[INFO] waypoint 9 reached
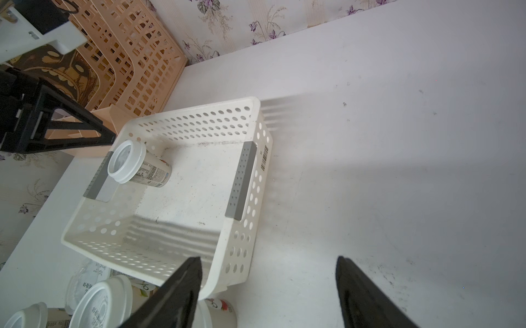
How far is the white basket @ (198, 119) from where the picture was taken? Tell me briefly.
12.4 inches.
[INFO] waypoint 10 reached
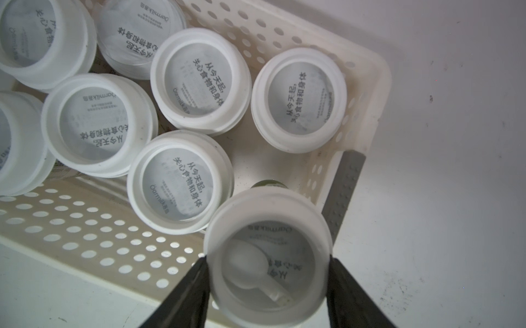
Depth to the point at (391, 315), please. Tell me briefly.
Maybe 8.6 inches.
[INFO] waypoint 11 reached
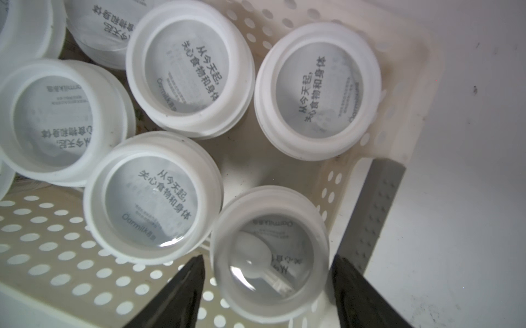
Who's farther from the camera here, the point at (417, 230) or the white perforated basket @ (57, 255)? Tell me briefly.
The more distant is the point at (417, 230).
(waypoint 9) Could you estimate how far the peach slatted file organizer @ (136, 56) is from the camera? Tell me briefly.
17.3 inches.
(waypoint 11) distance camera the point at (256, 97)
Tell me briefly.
About 4.2 inches.
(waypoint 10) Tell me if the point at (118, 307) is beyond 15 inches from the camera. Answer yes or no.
No.
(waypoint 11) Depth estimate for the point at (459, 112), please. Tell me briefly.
Maybe 7.0 inches.
